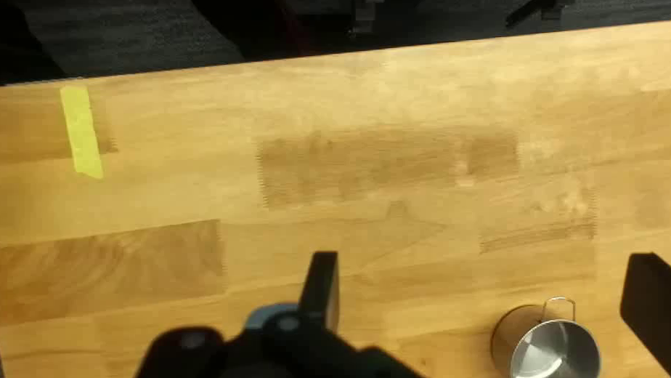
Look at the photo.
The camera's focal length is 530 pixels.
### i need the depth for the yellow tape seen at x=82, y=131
approximately 21.3 in

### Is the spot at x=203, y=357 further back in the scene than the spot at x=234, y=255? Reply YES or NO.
NO

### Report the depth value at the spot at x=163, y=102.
approximately 21.3 in

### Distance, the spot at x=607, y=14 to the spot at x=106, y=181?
approximately 53.1 in

